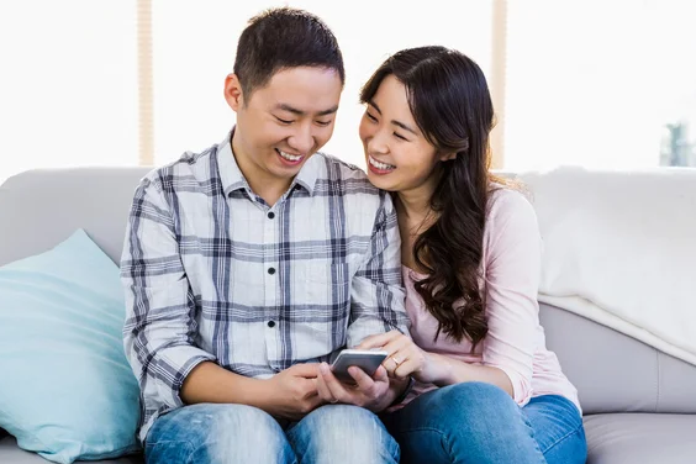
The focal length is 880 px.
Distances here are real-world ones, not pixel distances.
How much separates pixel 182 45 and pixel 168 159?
0.46 metres

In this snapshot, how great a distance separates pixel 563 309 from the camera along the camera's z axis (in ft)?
6.21

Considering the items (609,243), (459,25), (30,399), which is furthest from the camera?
(459,25)

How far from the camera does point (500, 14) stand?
3420mm

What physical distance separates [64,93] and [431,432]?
106 inches

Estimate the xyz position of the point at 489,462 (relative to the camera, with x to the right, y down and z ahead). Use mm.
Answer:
(209, 341, 1297)

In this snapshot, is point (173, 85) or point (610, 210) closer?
point (610, 210)

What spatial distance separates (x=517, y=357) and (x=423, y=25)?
2.08 meters

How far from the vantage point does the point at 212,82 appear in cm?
351

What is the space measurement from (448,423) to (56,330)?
2.42 feet

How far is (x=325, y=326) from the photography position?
1.59 m

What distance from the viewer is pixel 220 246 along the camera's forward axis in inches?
61.3

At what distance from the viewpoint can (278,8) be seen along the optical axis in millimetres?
1549

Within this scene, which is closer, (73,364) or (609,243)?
(73,364)

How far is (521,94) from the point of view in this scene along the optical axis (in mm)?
3460

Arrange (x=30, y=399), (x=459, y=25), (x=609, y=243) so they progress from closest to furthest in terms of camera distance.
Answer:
(x=30, y=399), (x=609, y=243), (x=459, y=25)

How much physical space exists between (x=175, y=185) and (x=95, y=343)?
13.2 inches

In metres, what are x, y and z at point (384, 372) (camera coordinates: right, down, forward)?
(0.06, 0.23, 1.43)

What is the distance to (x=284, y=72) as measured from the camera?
145cm

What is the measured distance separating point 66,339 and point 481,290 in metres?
0.78

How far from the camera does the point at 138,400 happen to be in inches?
62.7

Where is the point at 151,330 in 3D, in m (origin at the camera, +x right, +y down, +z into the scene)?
(-0.33, 0.17, 1.48)

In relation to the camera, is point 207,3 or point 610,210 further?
point 207,3
